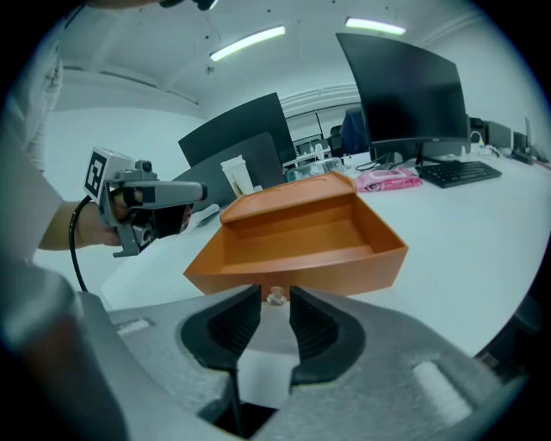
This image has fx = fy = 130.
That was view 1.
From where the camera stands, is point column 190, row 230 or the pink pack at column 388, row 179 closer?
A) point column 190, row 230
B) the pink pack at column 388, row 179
B
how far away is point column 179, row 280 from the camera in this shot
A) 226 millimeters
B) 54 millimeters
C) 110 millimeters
A
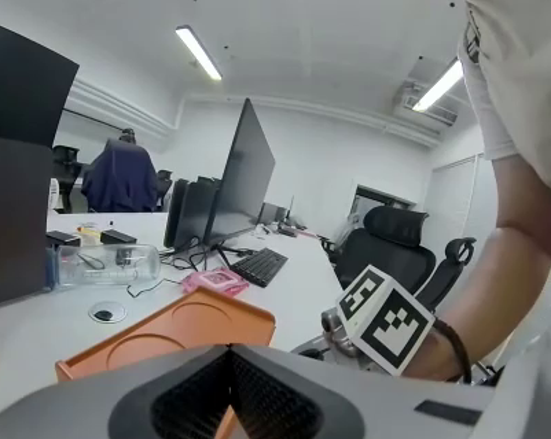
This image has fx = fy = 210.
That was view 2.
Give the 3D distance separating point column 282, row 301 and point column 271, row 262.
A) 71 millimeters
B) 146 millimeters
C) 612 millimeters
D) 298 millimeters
D
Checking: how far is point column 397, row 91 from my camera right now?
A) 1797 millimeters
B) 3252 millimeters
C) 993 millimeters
B
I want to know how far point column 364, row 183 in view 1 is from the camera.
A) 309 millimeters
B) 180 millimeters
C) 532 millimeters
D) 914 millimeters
A
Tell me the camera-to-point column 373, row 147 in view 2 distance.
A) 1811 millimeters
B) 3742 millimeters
B
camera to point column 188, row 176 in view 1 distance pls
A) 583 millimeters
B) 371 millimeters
A
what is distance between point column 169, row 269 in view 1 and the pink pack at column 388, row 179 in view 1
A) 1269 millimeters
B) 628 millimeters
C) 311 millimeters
B
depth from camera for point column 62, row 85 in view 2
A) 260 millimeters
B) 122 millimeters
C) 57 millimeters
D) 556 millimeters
A
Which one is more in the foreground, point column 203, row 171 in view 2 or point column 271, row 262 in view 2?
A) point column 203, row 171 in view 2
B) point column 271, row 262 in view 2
B
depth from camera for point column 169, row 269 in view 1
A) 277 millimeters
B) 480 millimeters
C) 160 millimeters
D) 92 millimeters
A
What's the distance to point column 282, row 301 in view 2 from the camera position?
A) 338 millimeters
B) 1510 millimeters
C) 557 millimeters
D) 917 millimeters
C
